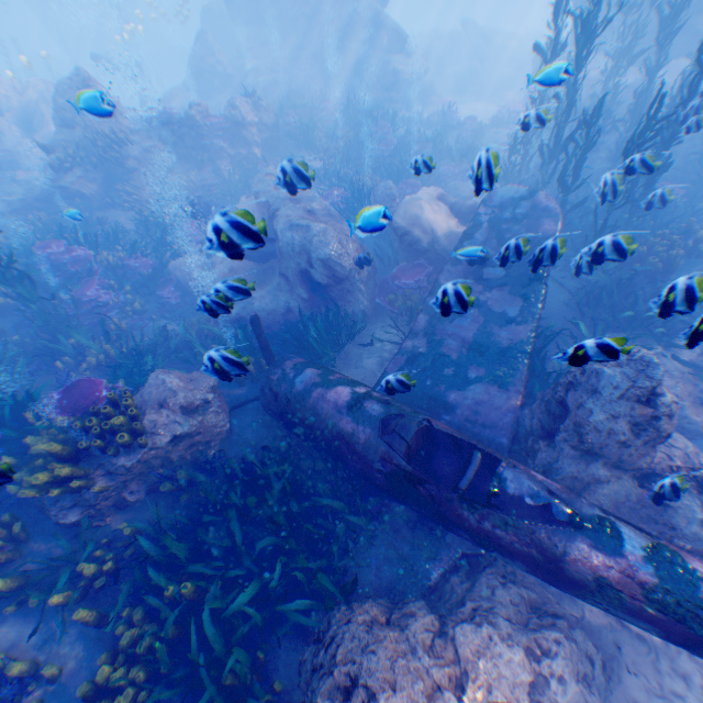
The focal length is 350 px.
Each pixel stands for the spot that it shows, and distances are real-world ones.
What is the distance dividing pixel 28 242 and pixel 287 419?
11.8 metres

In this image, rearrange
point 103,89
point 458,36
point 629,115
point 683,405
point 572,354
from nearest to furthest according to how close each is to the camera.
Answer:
point 572,354 < point 683,405 < point 629,115 < point 103,89 < point 458,36

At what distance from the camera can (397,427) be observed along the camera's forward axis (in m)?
5.15

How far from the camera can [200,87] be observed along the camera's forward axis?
24203 millimetres

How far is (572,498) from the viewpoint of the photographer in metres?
3.99

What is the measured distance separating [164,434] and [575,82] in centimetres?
1204

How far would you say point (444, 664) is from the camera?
11.6 ft

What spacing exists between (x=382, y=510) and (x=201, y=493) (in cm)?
304

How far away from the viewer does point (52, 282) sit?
424 inches

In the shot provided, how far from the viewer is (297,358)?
7234 mm

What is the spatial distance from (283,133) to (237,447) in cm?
1629

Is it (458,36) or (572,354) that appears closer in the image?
(572,354)

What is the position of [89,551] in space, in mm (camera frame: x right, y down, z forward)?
(-3729, 2854, 5004)

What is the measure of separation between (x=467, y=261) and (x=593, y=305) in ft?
11.9

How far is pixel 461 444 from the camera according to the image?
499 cm

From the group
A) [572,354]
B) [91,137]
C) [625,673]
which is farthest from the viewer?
[91,137]

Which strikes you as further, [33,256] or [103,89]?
[103,89]

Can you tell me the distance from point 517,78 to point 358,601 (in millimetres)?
37113

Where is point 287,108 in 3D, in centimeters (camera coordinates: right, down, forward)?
(-333, -1260, 1820)

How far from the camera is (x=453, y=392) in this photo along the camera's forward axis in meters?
6.61

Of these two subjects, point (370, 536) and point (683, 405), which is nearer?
point (370, 536)

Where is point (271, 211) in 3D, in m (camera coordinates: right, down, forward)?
(-2.50, -4.39, 11.02)

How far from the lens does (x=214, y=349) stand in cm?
446
